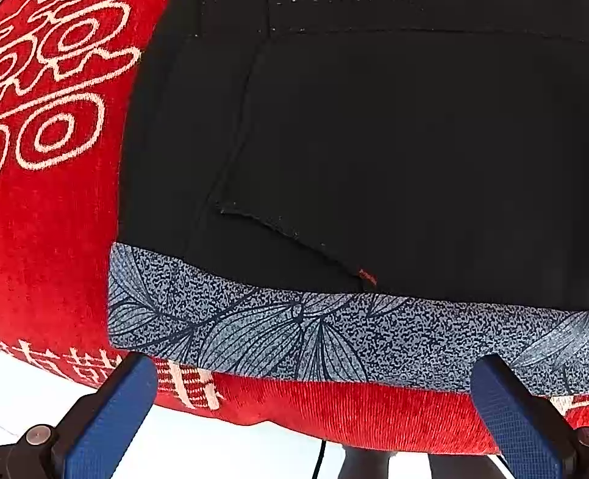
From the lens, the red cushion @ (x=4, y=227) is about 19.9 centimetres away.
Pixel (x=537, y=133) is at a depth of 14.8 centimetres.
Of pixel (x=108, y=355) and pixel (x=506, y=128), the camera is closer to pixel (x=506, y=128).
